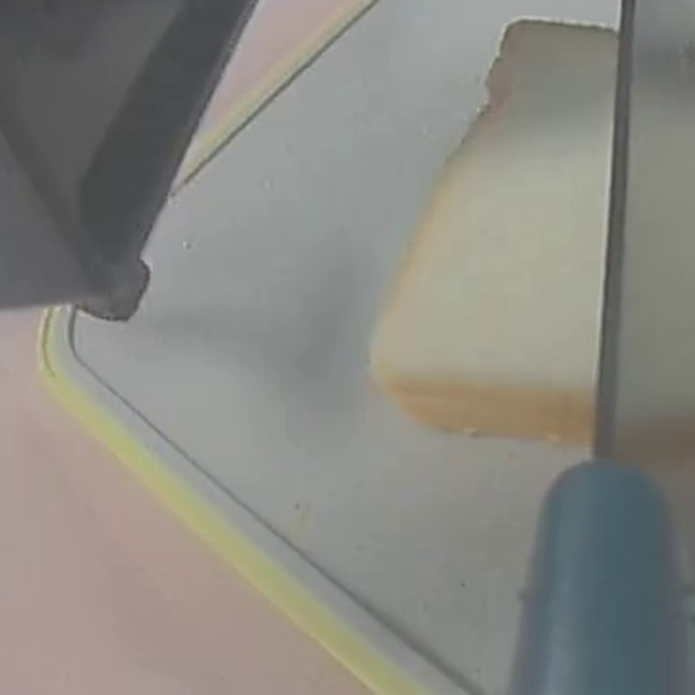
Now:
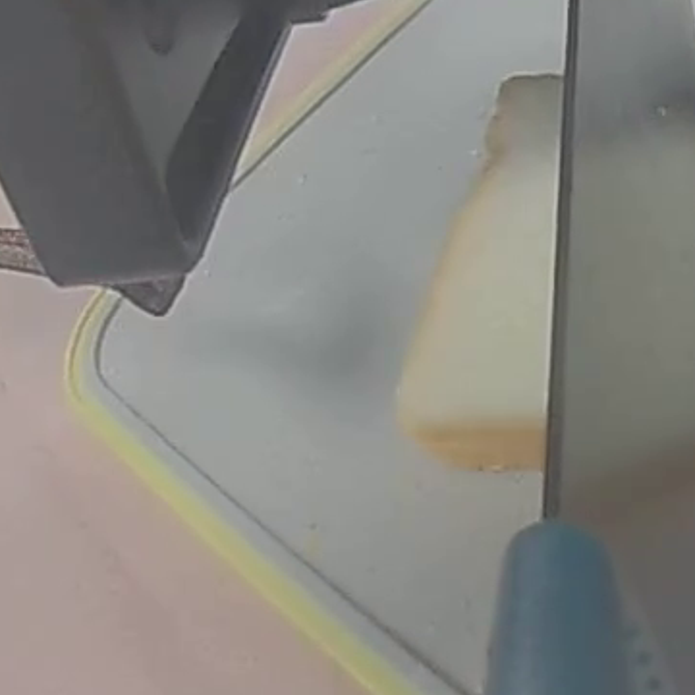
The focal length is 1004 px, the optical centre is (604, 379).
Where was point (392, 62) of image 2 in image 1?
[377, 26]
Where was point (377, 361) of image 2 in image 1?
[348, 338]
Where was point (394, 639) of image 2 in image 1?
[380, 612]
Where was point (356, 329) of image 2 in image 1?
[342, 291]
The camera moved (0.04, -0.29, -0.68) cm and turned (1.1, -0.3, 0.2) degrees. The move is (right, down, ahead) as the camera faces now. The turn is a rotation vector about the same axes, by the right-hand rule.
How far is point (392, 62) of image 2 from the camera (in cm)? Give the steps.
In image 1: (377, 26)
Lens distortion: too large to triangulate
Estimated depth ~ 22.4 cm
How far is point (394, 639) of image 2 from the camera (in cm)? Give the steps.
In image 1: (380, 612)
Lens distortion: too large to triangulate
Estimated depth ~ 14.1 cm
